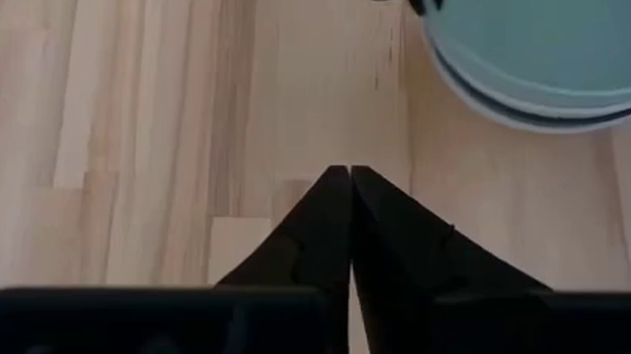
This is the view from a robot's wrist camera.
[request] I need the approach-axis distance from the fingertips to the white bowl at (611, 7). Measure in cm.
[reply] 17.3 centimetres
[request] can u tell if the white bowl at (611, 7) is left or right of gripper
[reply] Right
